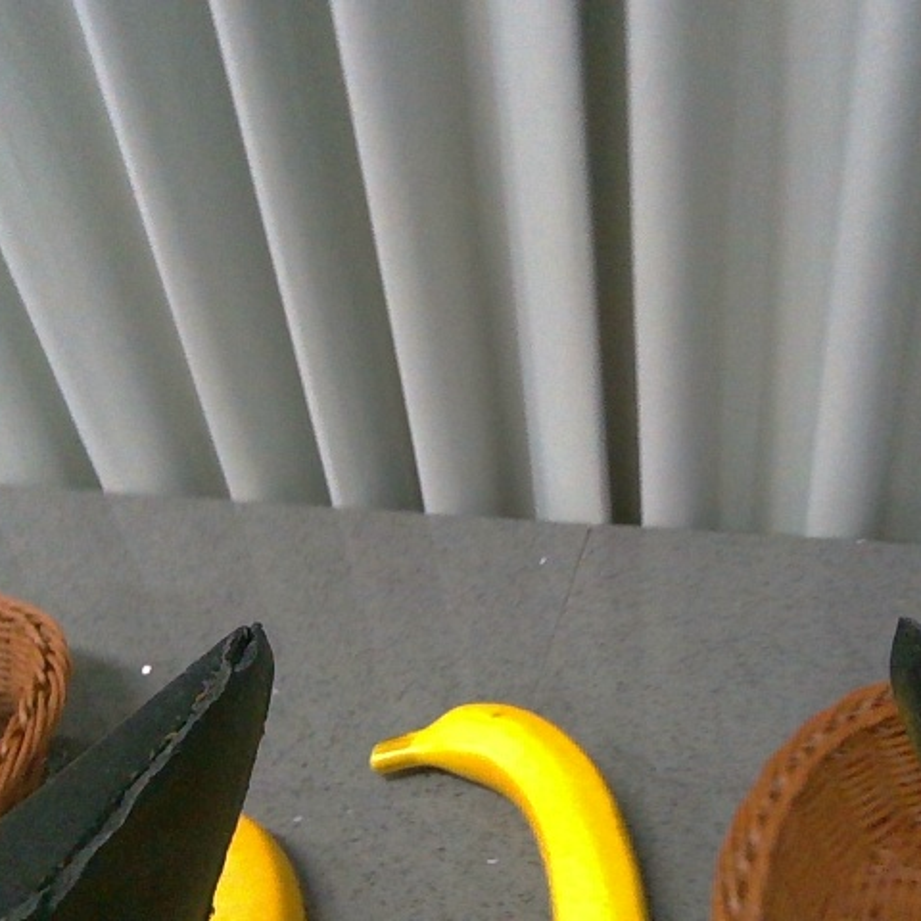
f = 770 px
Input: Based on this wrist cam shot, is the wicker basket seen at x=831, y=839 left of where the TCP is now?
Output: no
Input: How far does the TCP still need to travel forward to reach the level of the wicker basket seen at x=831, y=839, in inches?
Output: Approx. 4.4 inches.
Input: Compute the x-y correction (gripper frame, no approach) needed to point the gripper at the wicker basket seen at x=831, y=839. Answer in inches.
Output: Move 5.0 inches right and 8.3 inches down.
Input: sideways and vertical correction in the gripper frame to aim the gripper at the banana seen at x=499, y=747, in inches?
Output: Shift 0.2 inches left and 8.7 inches down.
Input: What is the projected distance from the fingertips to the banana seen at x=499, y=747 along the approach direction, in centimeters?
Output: 16.9 centimeters more.
